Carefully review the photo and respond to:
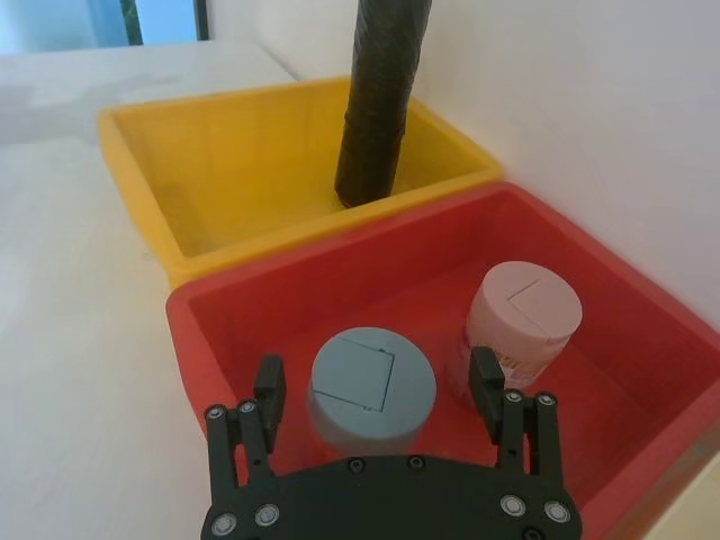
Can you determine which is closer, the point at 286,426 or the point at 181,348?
the point at 181,348

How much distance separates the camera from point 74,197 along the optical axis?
13.32 inches

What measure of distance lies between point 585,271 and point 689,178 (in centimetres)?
7.2

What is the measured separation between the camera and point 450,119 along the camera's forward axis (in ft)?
1.156

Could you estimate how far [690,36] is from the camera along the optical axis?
8.19 inches

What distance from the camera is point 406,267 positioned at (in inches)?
11.44

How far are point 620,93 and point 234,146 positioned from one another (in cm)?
27.4

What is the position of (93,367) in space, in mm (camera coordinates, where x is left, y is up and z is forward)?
(152, -55, 248)

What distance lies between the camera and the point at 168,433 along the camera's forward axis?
0.744 ft

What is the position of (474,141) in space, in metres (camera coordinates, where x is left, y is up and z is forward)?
(-0.086, 0.099, 0.338)

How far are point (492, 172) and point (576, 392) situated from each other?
0.510 feet

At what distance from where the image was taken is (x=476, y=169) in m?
0.325

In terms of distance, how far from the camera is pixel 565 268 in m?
0.279

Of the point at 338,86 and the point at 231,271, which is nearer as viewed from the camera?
the point at 231,271

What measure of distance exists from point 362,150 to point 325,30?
0.216 metres

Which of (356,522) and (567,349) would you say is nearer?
(356,522)

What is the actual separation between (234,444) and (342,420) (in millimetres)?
39

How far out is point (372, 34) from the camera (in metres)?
0.262

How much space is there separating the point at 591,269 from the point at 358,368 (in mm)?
172

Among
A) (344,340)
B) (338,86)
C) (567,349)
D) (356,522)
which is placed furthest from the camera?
(338,86)

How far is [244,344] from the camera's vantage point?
0.810 ft

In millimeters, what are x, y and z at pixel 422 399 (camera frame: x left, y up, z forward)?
(-23, -49, 167)

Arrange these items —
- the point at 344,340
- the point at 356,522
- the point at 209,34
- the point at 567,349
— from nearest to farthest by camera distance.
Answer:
the point at 356,522
the point at 344,340
the point at 567,349
the point at 209,34
